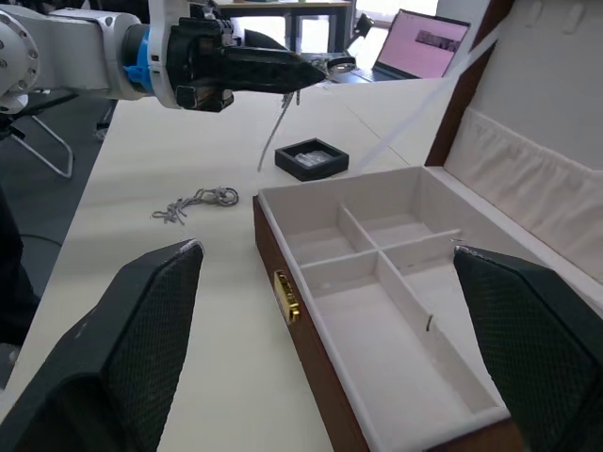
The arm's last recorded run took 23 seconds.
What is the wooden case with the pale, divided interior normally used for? It is normally used for storing small items such as jewellery in separate compartments.
Now determine: the spot at pixel (467, 69) or the spot at pixel (90, 195), which is farther from the camera? The spot at pixel (90, 195).
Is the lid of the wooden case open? Yes, the lid of the wooden case is open.
Estimate how far from the lens the point @ (305, 158) is. 464 millimetres.
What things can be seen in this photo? In view are an open case with compartments, a small black box, a silver-coloured chain or cord, a robot arm, a laptop, a table and two dark gripper fingers.
Measure how far the point @ (305, 158) and the spot at pixel (456, 220) are from each other. 210 millimetres.
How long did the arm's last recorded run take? The arm's last recorded run took 23 seconds.
